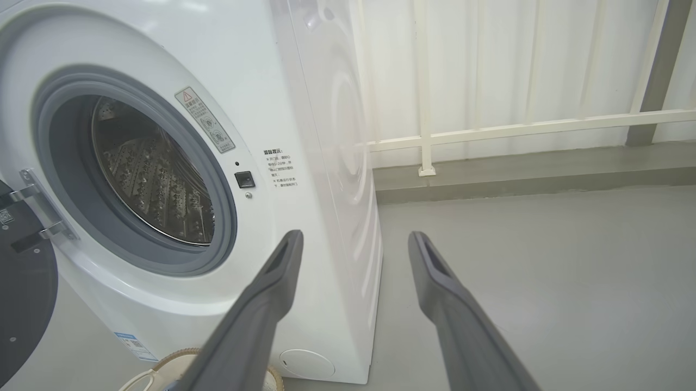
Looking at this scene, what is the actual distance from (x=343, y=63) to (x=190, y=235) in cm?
48.4

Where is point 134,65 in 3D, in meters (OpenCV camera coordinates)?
(-0.240, -0.171, 0.293)

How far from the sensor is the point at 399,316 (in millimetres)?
671

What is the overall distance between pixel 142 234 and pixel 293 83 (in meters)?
0.457

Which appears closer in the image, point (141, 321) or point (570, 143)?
point (141, 321)

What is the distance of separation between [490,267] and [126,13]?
87.3cm

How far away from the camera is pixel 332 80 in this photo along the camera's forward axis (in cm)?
39.5

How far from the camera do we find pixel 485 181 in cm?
105.2

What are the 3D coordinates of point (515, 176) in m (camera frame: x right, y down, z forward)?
(0.663, -0.160, 1.041)

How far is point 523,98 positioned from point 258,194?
1150mm

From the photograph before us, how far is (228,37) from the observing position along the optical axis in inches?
9.60

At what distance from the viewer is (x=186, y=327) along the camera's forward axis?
1.703ft

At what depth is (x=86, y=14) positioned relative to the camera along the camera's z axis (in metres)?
0.263

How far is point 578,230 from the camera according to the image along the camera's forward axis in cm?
80.5

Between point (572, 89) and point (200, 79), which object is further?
point (572, 89)

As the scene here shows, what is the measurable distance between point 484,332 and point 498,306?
692 millimetres

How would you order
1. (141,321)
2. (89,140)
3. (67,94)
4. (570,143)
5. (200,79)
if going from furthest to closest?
(570,143) > (141,321) > (89,140) > (67,94) > (200,79)

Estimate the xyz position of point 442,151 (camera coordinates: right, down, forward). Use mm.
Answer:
(462, -316, 1282)

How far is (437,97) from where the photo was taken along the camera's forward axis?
1.112 m

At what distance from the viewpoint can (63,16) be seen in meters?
0.270

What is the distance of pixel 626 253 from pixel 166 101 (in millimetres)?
1065

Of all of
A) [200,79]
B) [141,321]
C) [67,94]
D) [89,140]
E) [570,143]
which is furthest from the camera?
[570,143]

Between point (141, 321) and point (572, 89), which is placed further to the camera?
point (572, 89)
